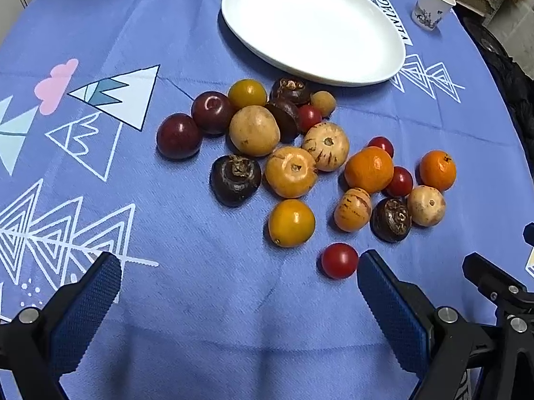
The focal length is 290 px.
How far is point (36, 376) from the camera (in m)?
0.043
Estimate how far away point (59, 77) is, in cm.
29.8
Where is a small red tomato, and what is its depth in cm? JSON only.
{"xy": [338, 258], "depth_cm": 21.9}
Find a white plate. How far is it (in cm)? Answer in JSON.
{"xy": [306, 24], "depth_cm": 36.8}
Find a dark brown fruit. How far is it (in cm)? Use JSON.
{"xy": [234, 176], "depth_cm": 24.3}
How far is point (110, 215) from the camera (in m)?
0.238
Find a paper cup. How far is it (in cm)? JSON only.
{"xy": [436, 0], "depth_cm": 36.5}
